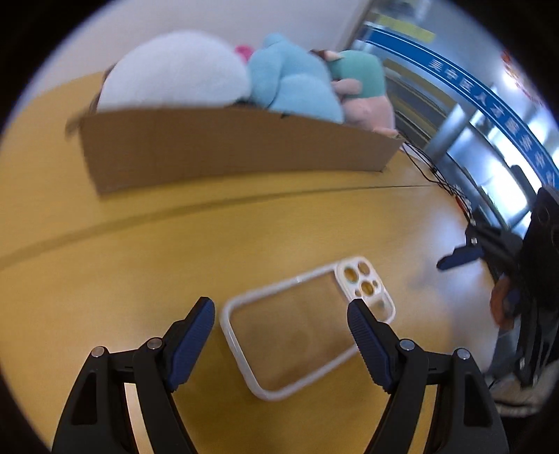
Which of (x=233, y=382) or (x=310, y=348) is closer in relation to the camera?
(x=233, y=382)

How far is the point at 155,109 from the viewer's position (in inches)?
5.14

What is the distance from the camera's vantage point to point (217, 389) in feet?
0.407

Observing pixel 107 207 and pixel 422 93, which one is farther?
pixel 422 93

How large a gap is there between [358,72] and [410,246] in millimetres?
295

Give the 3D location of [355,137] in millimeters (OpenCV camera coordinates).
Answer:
(105, -146, 266)

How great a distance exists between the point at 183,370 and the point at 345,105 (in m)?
0.367

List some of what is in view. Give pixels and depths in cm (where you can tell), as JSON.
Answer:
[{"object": "cardboard box", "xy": [231, 147], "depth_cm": 20.7}, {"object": "clear phone case", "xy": [307, 325]}]

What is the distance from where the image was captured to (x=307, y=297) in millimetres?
193

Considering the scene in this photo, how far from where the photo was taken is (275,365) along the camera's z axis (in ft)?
0.487

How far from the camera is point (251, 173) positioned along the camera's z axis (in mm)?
258

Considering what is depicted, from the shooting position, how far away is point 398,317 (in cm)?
21.3

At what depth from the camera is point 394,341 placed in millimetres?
73

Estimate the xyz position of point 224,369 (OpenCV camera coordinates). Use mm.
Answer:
(-42, 95, 135)

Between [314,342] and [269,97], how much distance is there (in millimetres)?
267

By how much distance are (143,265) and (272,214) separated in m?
0.145

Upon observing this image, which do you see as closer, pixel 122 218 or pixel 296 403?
pixel 296 403

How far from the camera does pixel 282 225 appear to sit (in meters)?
0.233
